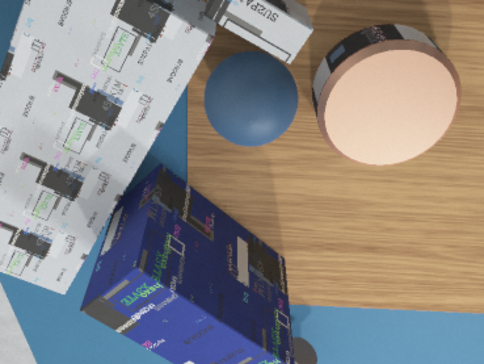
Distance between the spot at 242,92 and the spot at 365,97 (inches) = 3
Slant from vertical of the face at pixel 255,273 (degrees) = 0
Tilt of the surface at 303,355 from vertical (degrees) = 0
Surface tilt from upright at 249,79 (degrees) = 39
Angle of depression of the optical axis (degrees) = 53
